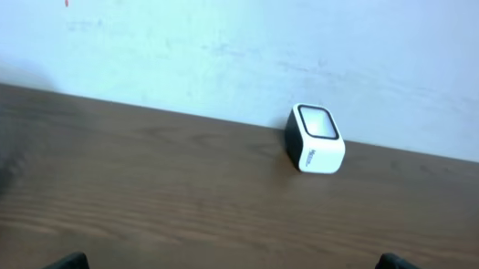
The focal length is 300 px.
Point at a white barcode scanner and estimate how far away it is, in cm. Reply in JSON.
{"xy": [315, 144], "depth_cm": 51.4}
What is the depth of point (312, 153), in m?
0.52
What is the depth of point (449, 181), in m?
0.66
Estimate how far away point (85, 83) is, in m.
0.57
